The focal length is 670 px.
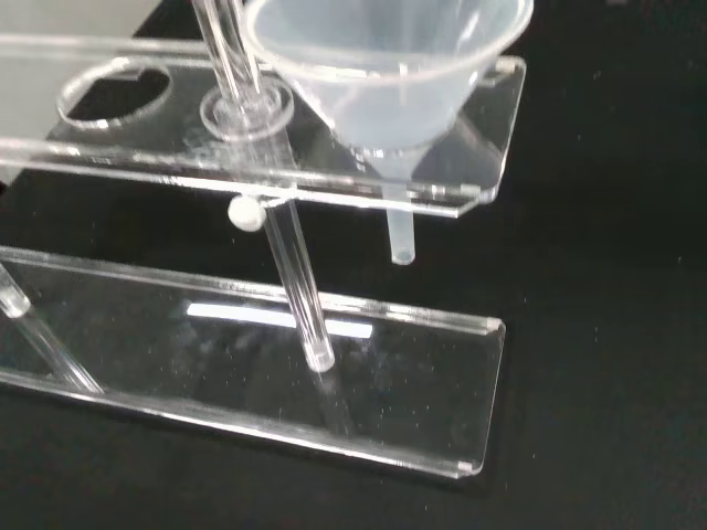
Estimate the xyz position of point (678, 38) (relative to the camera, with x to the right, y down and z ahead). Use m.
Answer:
(0.269, -0.191, 0.569)

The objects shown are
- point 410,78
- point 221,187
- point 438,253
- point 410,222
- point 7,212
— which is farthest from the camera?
point 7,212

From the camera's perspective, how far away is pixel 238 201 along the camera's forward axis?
26.3 centimetres

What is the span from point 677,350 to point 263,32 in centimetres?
28.7

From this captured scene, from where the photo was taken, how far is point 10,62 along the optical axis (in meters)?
0.30

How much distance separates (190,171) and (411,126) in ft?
0.26

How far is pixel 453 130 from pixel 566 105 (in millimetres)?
336

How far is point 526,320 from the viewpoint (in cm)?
39.9

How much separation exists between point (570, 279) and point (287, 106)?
23.7 cm

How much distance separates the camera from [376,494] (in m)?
0.34

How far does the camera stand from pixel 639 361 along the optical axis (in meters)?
0.37

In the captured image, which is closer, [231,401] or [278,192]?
[278,192]

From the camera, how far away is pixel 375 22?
23.7 cm

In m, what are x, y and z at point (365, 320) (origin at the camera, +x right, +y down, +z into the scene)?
(0.005, 0.033, 0.409)

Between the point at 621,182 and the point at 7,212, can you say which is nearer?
the point at 621,182

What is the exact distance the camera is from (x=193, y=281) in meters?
0.45

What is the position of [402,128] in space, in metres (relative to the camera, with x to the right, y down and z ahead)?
(0.015, -0.043, 0.213)

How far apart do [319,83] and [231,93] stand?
0.07m

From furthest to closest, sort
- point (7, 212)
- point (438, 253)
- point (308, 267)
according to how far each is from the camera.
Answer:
point (7, 212), point (438, 253), point (308, 267)

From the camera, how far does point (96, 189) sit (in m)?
0.53

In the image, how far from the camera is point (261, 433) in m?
0.37

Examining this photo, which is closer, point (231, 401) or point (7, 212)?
point (231, 401)

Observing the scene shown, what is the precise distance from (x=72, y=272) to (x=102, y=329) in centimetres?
6.3
